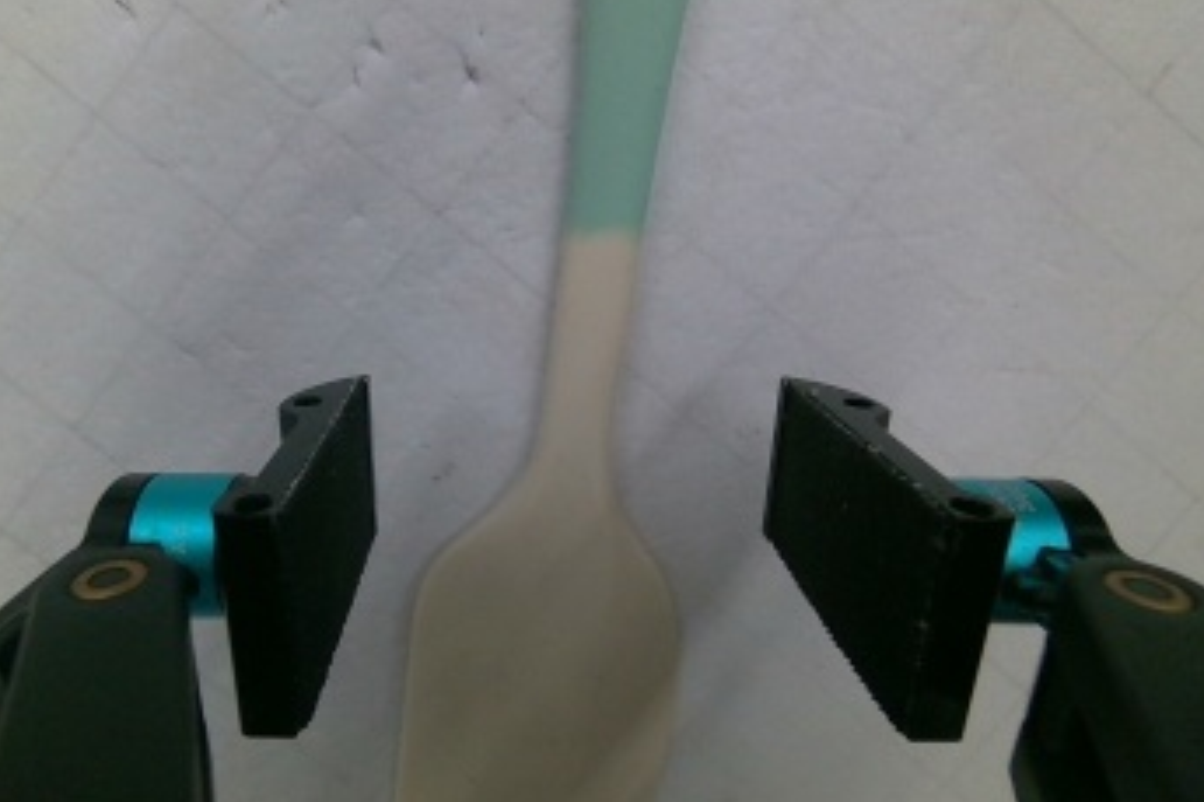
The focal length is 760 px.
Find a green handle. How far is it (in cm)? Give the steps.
Location: (631, 36)
Opposite edges: (574, 99), (662, 105)
Apparent span = √((662 - 574)² + (105 - 99)²) = 88 px
Actual span ≈ 1.3 cm
Distance from the camera = focal length · actual span / apparent span = 760 · 1.3 / 88 = 11.2 cm
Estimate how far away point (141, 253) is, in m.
0.111
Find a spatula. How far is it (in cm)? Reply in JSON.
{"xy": [540, 716], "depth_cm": 11.8}
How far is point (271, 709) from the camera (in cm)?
7.0
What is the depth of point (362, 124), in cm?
11.0
